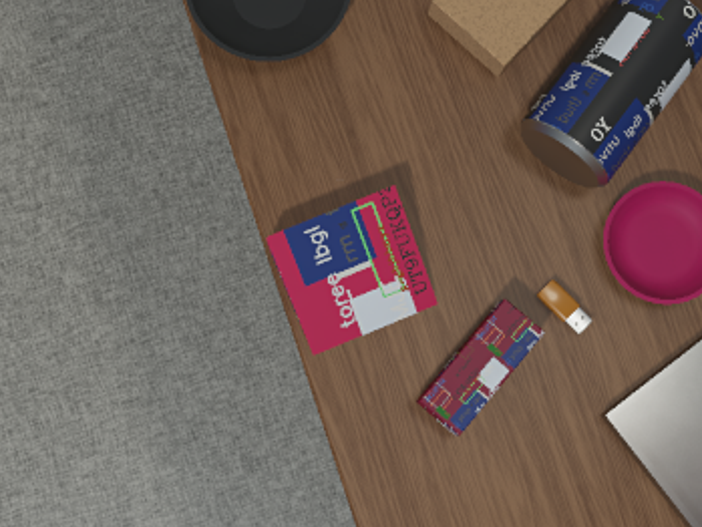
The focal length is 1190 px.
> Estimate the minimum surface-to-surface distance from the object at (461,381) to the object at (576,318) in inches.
0.7
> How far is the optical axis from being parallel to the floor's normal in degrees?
8
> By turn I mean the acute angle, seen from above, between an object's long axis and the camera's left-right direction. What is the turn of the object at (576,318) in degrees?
45
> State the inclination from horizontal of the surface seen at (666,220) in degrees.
1
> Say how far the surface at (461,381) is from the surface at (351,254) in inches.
4.1
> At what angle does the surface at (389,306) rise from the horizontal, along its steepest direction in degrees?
23
